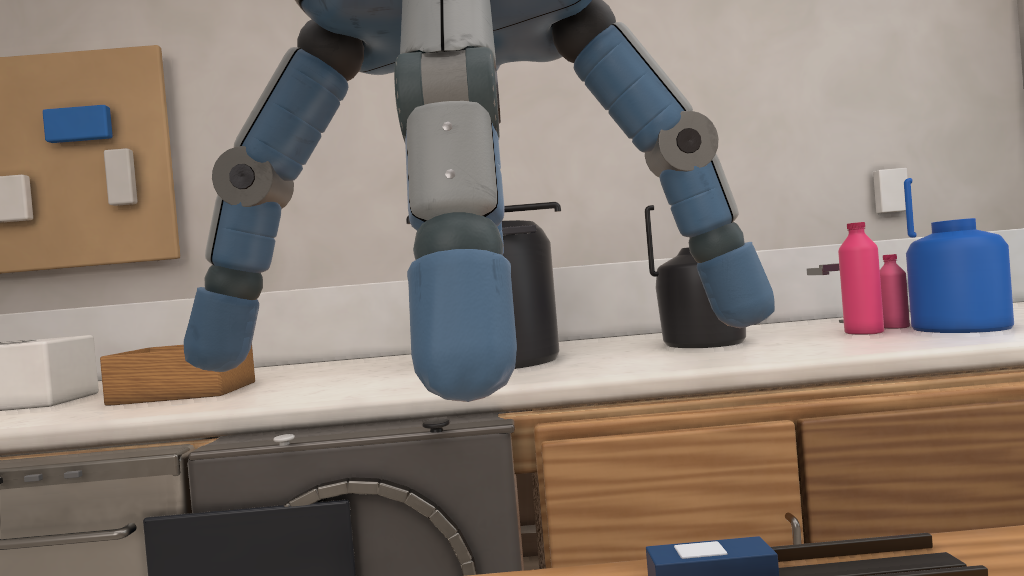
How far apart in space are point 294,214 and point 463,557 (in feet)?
5.803

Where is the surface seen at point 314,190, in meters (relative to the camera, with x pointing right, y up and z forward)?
(-0.834, 0.412, 2.541)

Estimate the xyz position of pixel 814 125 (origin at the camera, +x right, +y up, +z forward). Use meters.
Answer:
(1.290, 0.693, 2.567)

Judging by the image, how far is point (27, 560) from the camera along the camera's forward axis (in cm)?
124.0

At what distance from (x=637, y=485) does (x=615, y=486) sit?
0.047m

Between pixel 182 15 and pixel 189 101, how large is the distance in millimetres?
360

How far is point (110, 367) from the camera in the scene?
5.135ft

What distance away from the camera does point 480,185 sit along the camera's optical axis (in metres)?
0.123

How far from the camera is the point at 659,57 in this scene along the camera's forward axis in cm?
255.4

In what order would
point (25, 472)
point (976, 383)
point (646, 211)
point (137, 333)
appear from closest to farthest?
point (25, 472)
point (976, 383)
point (646, 211)
point (137, 333)

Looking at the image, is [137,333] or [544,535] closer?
[544,535]

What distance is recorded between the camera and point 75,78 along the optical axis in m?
2.432

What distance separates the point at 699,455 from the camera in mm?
1270

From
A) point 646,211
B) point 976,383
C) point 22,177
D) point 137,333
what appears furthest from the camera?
point 22,177

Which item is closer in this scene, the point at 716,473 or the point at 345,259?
the point at 716,473

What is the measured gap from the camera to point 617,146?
8.388ft

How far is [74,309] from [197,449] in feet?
4.302

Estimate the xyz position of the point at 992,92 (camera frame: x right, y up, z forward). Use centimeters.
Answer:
(205.7, 83.7, 257.7)

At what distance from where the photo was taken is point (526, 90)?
254.8cm

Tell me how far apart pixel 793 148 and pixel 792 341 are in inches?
47.96

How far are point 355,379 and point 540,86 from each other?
4.979ft

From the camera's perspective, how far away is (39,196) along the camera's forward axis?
7.991 ft

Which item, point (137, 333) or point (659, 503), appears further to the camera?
point (137, 333)
